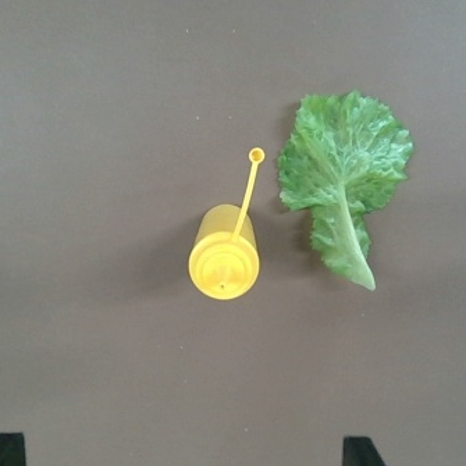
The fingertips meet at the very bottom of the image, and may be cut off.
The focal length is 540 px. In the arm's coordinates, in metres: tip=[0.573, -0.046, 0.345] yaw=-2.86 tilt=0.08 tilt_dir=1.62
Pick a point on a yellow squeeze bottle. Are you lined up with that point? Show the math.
Yellow squeeze bottle: at (226, 253)
Spot straight below the gripper: (210, 287)
Gap right in the image: about 0.011 m
Gap up in the image: about 0.022 m
Image right, in the arm's axes = (cos(yaw), sin(yaw)) = (cos(-2.86), sin(-2.86)) = (-0.961, -0.278)
Image up, in the arm's axes = (-sin(yaw), cos(yaw)) = (0.278, -0.961)
Move = gap right * image right + gap up * image up = 0.011 * (-0.961, -0.278) + 0.022 * (0.278, -0.961) = (-0.004, -0.024) m
New position = tip + move = (0.573, -0.046) + (-0.004, -0.024) = (0.569, -0.070) m
Length of the move = sqrt((-0.004)^2 + (-0.024)^2) = 0.024 m
Lined up (within 0.02 m)? 0.024 >= 0.02, so no
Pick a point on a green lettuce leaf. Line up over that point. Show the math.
Green lettuce leaf: at (347, 153)
Spot straight below the gripper: (210, 287)
Gap right in the image: about 0.115 m
Gap up in the image: about 0.083 m
Image right, in the arm's axes = (cos(yaw), sin(yaw)) = (cos(-2.86), sin(-2.86)) = (-0.961, -0.278)
Image up, in the arm's axes = (-sin(yaw), cos(yaw)) = (0.278, -0.961)
Move = gap right * image right + gap up * image up = 0.115 * (-0.961, -0.278) + 0.083 * (0.278, -0.961) = (-0.087, -0.112) m
New position = tip + move = (0.573, -0.046) + (-0.087, -0.112) = (0.486, -0.158) m
Length of the move = sqrt((-0.087)^2 + (-0.112)^2) = 0.142 m
Lined up to begin with (within 0.02 m)? 0.142 >= 0.02, so no
